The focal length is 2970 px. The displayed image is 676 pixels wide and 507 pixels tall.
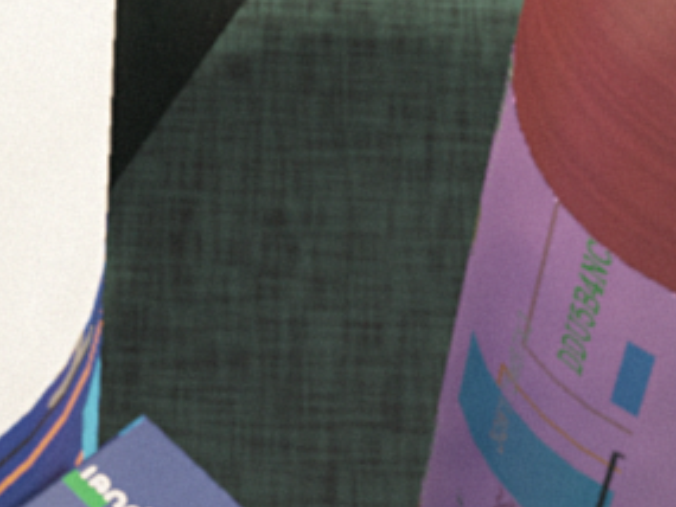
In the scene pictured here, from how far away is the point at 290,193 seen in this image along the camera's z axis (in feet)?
1.869

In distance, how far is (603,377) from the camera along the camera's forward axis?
0.396 metres

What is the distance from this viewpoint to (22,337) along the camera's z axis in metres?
0.337

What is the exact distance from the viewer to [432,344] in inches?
21.72

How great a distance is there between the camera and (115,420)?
53.5cm
